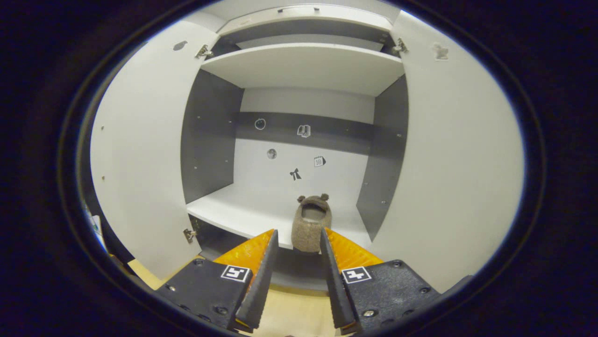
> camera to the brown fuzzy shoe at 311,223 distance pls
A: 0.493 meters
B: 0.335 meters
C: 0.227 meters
C
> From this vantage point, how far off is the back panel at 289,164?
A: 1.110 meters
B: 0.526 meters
B
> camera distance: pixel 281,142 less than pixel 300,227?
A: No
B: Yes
A
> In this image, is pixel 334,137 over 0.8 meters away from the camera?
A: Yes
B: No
B
